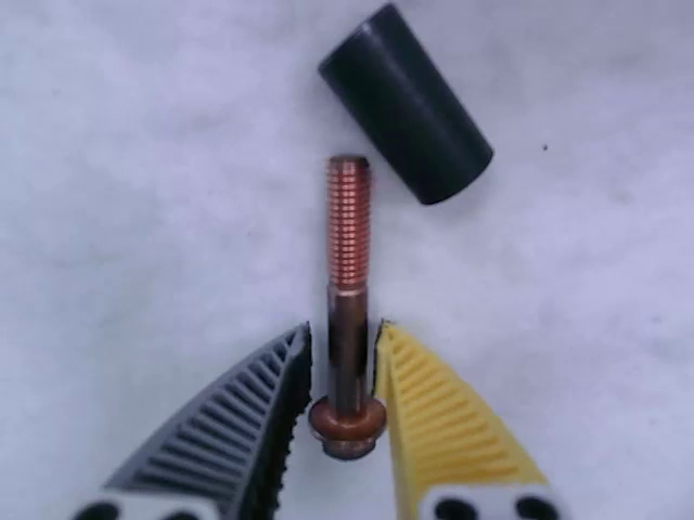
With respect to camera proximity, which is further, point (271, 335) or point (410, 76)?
point (271, 335)

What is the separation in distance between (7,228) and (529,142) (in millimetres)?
132

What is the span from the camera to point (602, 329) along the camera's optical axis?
0.128 m

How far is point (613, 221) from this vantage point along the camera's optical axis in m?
0.117

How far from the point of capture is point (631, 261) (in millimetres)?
121

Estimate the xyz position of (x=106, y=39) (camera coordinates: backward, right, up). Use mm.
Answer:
(-109, -54, 49)

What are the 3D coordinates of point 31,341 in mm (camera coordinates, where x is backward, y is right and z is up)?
(-140, -90, -23)

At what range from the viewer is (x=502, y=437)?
0.295 feet

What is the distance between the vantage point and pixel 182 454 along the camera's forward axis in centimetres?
8.5

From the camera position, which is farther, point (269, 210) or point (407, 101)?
point (269, 210)

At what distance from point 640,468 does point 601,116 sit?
0.342 ft

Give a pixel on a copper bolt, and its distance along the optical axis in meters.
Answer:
(347, 249), 0.110 meters

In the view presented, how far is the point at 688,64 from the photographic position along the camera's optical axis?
4.09 inches

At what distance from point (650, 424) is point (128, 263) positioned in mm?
150

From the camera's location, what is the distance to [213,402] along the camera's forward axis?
0.097 metres

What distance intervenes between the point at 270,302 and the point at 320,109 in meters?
0.052

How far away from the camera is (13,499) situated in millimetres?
164

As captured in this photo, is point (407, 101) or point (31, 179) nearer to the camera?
point (407, 101)
